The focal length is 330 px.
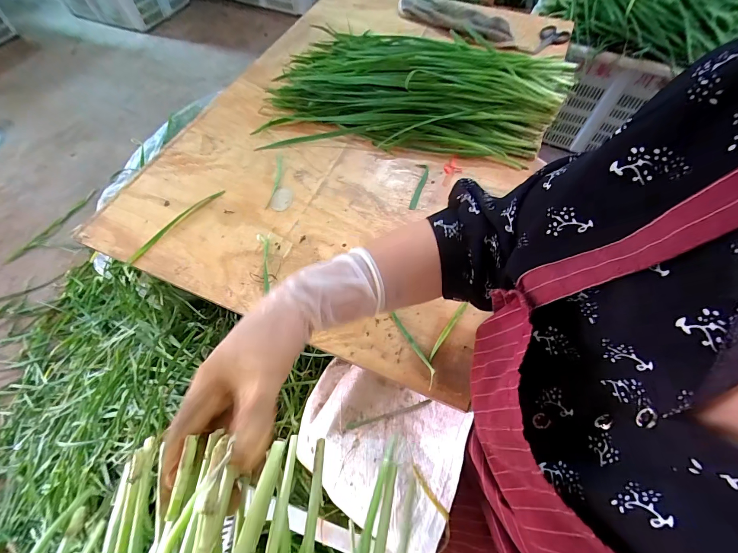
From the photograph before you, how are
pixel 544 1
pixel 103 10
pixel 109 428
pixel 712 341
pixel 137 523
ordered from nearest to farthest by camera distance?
pixel 712 341 < pixel 137 523 < pixel 109 428 < pixel 544 1 < pixel 103 10

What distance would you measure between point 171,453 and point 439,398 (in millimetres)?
268

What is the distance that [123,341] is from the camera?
31.04 inches

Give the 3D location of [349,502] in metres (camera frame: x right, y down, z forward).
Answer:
(-0.022, 0.253, 0.366)

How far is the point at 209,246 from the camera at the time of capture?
482mm

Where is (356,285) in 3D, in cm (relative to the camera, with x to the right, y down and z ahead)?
(-1.0, 0.7, 26.3)

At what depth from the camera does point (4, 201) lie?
4.062ft

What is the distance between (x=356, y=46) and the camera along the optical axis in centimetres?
66.1

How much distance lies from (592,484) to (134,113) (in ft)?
6.674

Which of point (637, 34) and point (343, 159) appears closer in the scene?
point (343, 159)

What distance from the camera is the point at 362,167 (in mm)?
554

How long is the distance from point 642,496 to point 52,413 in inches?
45.40

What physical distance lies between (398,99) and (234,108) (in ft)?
1.030

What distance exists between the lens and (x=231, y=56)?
162.1 centimetres

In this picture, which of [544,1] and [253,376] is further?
[544,1]

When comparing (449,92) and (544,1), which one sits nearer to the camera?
(449,92)

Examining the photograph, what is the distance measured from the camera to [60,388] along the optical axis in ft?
2.798

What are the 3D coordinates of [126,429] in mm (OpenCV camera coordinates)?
(-463, 292, 622)

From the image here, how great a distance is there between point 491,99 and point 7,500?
1344mm

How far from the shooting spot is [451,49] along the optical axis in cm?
57.5

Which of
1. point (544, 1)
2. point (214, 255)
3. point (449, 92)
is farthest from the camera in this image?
point (544, 1)

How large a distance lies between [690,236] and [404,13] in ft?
3.044

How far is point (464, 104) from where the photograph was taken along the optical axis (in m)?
0.543
